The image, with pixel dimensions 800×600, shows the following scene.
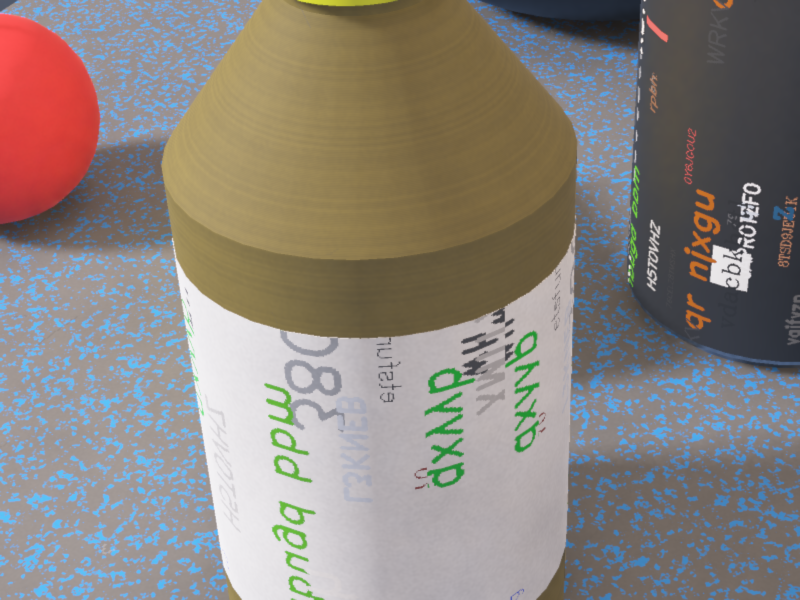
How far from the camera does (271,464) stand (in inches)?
9.88

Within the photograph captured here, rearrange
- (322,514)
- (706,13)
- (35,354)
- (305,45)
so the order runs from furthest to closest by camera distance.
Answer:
(35,354)
(706,13)
(322,514)
(305,45)

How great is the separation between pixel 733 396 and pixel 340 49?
166 millimetres

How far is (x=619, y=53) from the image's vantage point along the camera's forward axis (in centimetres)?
49.8

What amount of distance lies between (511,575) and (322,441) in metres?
0.050

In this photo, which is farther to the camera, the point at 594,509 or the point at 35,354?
the point at 35,354

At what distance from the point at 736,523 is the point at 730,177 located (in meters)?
0.076

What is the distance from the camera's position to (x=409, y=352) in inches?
9.11

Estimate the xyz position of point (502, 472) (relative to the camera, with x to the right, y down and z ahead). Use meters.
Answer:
(0.017, 0.029, 0.254)

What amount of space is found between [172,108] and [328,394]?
26.3cm

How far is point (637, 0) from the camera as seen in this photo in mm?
474

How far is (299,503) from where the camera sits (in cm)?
25.3

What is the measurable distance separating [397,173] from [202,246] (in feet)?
0.113

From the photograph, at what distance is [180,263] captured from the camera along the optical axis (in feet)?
0.810

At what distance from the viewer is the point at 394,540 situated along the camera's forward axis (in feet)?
0.834

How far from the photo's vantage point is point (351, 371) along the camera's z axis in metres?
0.233

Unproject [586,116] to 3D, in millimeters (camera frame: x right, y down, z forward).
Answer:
(58, -57, 464)

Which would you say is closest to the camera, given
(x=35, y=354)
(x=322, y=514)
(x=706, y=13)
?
(x=322, y=514)

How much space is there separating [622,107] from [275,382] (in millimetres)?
256

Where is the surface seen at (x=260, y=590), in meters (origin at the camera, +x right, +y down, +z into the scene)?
(-0.026, 0.053, 0.275)

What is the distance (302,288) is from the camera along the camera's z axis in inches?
8.89

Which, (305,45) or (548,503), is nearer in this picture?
(305,45)

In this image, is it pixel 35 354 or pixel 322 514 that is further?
pixel 35 354
